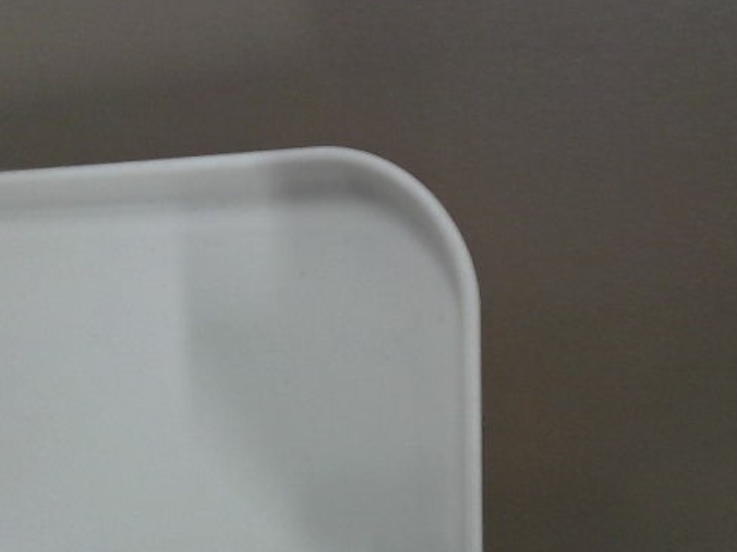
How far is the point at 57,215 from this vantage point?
0.214 meters

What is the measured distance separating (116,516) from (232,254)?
0.080 metres

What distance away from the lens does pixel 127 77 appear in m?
0.256

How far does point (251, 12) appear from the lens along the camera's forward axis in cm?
23.9

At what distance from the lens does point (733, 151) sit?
194 millimetres

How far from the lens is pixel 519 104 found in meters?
0.212

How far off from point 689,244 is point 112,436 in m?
0.176

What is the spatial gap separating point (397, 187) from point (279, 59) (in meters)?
0.075

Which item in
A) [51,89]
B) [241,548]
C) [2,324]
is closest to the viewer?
[241,548]

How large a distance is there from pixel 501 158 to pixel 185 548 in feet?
0.479

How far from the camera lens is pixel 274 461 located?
0.624 ft

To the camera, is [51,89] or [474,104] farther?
[51,89]

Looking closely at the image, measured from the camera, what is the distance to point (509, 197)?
0.708ft

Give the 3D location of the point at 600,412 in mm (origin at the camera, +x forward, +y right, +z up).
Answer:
(212, 72, -43)

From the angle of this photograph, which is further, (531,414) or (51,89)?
(51,89)

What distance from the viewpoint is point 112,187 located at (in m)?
0.208

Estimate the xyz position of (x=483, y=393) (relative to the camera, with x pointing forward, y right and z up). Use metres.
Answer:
(0.224, 0.037, -0.038)

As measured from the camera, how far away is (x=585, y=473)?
215mm

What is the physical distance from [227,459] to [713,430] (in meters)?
0.142

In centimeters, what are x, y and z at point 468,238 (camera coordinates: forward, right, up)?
(22.1, 3.2, 1.2)

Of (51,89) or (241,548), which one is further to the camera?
(51,89)

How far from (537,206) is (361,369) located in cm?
7.6

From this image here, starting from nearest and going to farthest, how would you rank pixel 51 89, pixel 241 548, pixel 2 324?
pixel 241 548
pixel 2 324
pixel 51 89
